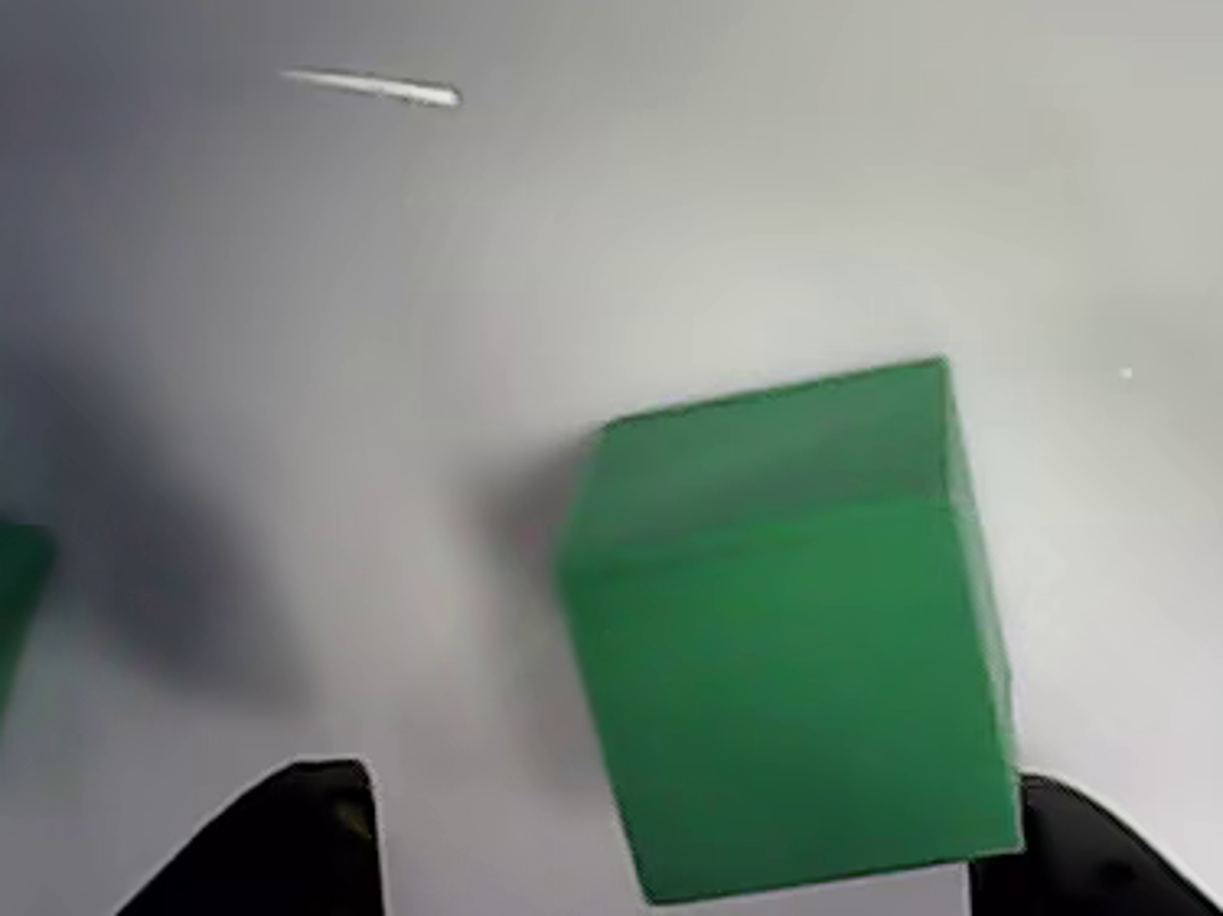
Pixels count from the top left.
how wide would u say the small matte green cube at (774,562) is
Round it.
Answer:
2 cm
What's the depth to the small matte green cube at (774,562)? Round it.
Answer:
8 cm
